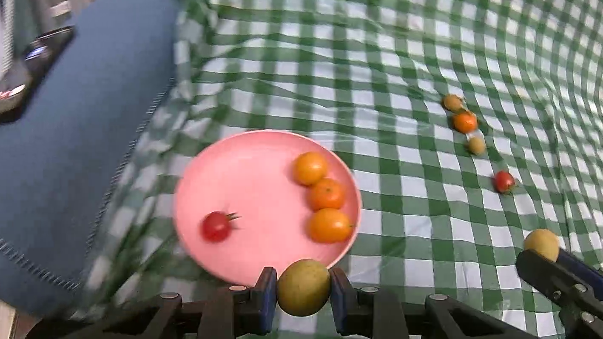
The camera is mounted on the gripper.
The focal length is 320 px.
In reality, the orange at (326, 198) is 4 cm wide.
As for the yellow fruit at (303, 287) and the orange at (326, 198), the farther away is the orange.
